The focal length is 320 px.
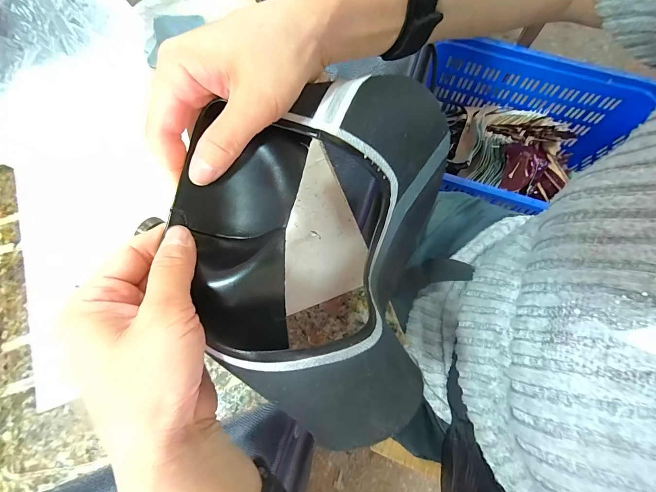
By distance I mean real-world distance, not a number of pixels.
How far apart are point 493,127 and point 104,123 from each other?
0.922 m

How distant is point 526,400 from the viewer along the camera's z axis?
174mm

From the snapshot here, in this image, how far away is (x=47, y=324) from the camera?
0.884 ft

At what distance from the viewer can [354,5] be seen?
0.561ft

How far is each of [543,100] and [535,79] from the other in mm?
81

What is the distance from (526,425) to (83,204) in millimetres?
389

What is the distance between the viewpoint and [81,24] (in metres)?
0.301

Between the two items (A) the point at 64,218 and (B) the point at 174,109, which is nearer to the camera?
(B) the point at 174,109

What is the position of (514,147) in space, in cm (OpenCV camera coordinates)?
(46.0, -24.5, 79.3)

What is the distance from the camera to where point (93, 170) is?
31.3 cm

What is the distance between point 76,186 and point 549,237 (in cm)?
40.0

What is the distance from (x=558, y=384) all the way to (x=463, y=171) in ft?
2.638

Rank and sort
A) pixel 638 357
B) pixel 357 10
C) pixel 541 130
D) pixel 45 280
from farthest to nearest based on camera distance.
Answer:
pixel 541 130 → pixel 45 280 → pixel 357 10 → pixel 638 357

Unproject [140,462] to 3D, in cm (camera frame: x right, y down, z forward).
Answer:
(-7.6, 8.8, 13.1)

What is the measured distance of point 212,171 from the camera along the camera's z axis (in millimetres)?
183

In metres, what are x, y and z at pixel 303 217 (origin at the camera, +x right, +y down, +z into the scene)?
(-0.023, -0.027, 0.299)

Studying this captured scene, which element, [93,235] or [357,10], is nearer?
[357,10]

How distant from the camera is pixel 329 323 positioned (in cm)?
27.1

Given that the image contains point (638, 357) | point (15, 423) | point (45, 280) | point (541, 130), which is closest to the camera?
point (638, 357)

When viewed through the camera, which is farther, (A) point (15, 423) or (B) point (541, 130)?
(B) point (541, 130)

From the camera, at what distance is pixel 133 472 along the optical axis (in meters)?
0.131

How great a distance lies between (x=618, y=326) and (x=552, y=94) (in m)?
1.040

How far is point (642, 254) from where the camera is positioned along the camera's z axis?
0.154 meters
